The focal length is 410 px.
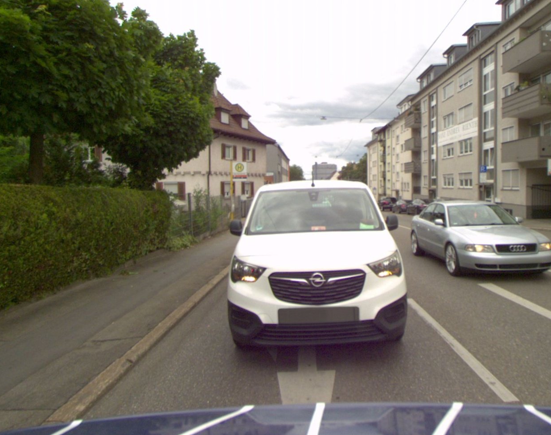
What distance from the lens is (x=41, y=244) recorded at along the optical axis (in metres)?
5.96

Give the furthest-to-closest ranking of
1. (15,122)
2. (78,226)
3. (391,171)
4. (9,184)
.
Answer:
1. (391,171)
2. (9,184)
3. (78,226)
4. (15,122)

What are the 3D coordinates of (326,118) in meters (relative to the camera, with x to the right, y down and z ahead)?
(4.65, -8.41, 33.84)

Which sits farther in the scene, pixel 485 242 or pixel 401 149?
pixel 401 149

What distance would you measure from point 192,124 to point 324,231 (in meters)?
5.70

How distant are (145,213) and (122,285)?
2.22m

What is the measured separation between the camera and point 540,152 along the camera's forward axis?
63.8ft

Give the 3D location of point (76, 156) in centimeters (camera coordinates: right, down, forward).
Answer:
(-573, -184, 1277)

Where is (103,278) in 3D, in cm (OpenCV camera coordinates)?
(-300, 109, 780)

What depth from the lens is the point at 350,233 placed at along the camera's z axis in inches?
198

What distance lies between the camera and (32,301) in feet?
20.0

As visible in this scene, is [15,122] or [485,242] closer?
[15,122]

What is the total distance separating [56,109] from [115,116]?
3.61 ft

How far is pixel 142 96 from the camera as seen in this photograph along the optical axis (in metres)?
6.97

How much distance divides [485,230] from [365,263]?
17.7 feet

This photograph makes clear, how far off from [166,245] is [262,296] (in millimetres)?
8026

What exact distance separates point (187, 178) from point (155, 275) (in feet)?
72.6

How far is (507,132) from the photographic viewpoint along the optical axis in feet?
81.0

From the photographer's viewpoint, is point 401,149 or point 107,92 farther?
point 401,149

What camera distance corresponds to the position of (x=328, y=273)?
3636 mm

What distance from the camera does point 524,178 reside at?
74.3 ft

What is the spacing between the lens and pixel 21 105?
555 cm

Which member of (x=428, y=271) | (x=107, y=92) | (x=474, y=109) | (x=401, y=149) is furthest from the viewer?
(x=401, y=149)
